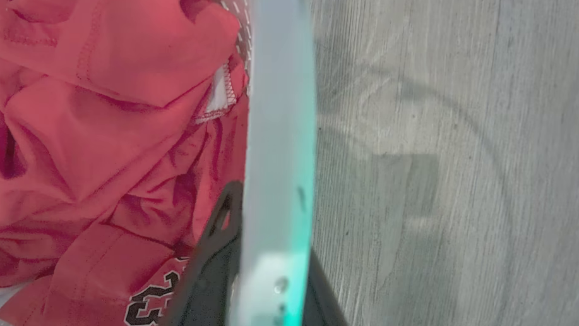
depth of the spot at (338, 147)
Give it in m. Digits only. 0.233
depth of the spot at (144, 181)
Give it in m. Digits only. 0.148
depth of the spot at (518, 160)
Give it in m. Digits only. 0.240
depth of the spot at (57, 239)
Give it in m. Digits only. 0.152
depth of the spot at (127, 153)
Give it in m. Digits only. 0.133
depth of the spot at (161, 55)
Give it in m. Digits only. 0.114
